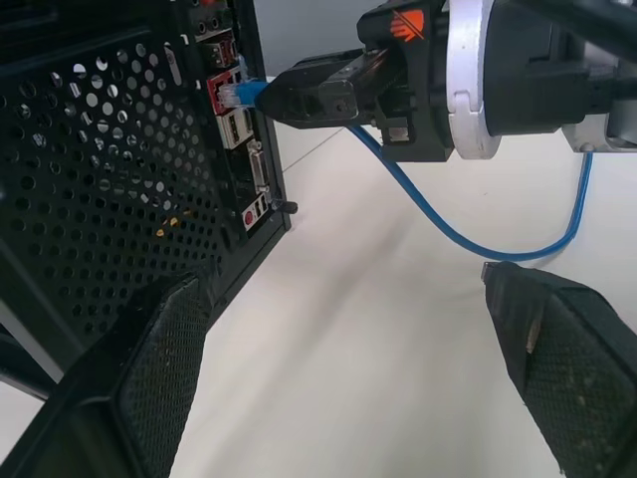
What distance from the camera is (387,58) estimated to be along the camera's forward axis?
138 millimetres

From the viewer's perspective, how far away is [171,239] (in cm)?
20.5

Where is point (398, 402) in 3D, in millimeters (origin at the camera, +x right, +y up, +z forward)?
(39, -79, 192)

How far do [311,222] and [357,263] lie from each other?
66 millimetres

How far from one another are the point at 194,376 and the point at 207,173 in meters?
0.16

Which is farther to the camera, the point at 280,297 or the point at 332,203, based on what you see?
the point at 332,203

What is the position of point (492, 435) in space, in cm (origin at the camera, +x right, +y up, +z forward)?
(7.7, -8.6, 17.2)

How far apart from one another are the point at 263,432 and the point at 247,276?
115 mm

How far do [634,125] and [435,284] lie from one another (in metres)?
0.15

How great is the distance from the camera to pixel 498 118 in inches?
5.18

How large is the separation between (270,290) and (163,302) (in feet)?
0.65

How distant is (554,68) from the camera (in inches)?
4.64

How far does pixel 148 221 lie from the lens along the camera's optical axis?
0.19 metres

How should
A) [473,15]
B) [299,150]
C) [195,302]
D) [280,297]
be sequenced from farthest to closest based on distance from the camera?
[299,150], [280,297], [473,15], [195,302]

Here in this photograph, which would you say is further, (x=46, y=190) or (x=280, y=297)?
(x=280, y=297)

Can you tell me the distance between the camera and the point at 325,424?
0.19 meters

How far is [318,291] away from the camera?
0.863ft

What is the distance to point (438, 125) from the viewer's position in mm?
146

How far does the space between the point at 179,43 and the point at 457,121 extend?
0.447 feet

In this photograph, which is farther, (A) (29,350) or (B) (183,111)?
(B) (183,111)

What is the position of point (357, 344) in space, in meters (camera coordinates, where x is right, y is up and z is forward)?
(0.022, -0.058, 0.224)

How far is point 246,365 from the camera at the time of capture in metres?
0.22

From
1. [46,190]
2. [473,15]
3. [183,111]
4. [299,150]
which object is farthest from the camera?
[299,150]
